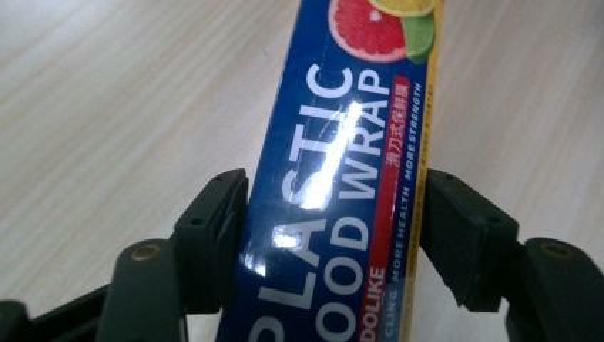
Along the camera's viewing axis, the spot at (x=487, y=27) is 0.170 meters out.
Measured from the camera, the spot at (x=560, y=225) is 0.148 meters away.
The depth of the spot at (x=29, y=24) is 0.146 meters.
